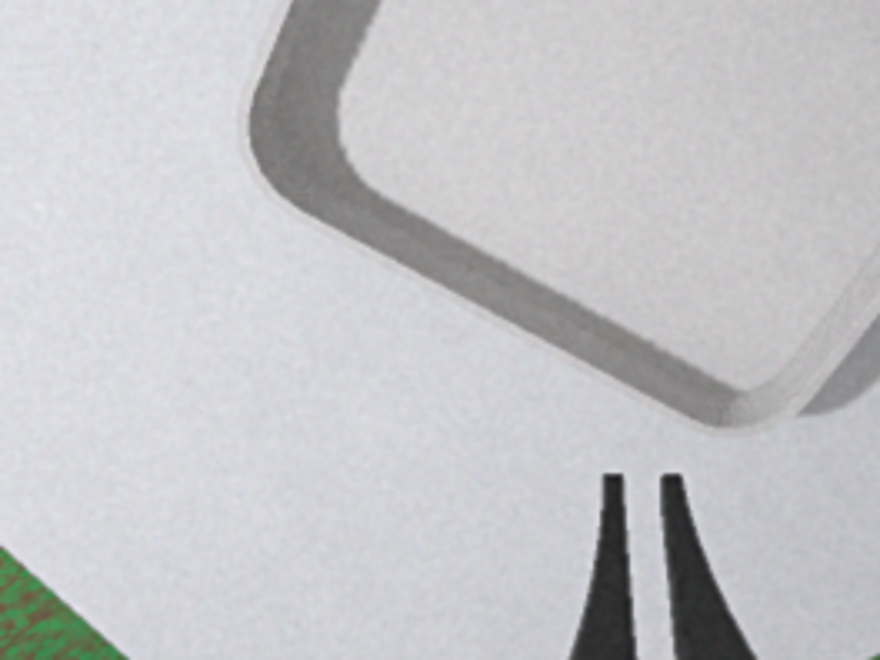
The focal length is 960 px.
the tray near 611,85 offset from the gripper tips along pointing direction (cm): 33.5
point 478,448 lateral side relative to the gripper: left
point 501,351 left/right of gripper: left
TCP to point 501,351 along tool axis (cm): 33.5
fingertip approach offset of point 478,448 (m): 0.333
